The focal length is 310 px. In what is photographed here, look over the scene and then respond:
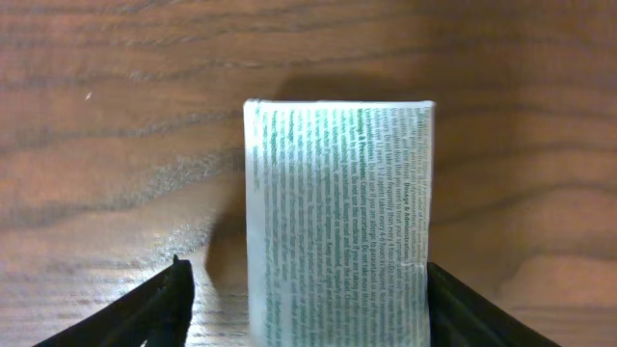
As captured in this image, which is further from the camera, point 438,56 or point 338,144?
point 438,56

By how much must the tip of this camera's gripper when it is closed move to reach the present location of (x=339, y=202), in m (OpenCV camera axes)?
(0.009, -0.027, -0.010)

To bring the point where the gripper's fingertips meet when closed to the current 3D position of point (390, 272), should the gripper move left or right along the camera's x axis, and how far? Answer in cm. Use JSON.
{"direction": "right", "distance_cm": 2.4}

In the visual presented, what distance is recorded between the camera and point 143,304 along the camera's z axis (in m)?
0.066

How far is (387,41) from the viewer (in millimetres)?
107

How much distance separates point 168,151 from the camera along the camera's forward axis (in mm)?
106

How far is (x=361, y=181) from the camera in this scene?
86 mm

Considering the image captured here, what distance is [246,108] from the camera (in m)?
0.104

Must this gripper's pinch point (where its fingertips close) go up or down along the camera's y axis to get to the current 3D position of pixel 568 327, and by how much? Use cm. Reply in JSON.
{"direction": "down", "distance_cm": 2.1}

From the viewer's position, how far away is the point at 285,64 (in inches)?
4.18

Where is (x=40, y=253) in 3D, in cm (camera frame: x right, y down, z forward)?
(-9.0, 2.8, 10.5)

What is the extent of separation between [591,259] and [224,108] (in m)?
0.141

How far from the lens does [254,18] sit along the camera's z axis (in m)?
0.106

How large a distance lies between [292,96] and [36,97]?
0.282ft

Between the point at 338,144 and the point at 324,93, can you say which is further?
the point at 324,93

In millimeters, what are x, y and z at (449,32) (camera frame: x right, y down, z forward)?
(50, -49, 108)

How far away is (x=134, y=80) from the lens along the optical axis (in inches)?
4.12

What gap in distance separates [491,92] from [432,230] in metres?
0.053

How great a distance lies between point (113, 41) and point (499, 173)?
14.0 cm

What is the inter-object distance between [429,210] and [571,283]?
60 millimetres

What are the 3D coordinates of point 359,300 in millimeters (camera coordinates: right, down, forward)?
(15, 35, 85)

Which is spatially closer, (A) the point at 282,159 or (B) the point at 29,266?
(A) the point at 282,159

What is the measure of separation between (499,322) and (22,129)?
0.147 m

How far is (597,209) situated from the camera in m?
0.111

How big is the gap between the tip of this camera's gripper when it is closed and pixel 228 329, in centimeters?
3.6
